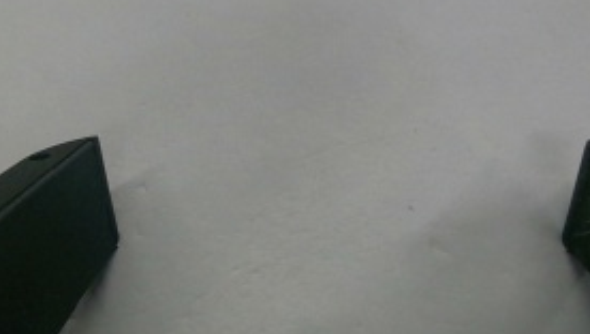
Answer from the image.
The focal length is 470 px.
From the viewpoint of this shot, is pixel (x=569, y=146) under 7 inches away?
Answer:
Yes
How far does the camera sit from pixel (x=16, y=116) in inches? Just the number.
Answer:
4.5
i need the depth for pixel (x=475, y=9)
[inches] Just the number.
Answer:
4.8
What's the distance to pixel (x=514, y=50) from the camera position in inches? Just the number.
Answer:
4.7
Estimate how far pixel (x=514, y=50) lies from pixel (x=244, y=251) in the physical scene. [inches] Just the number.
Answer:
3.3
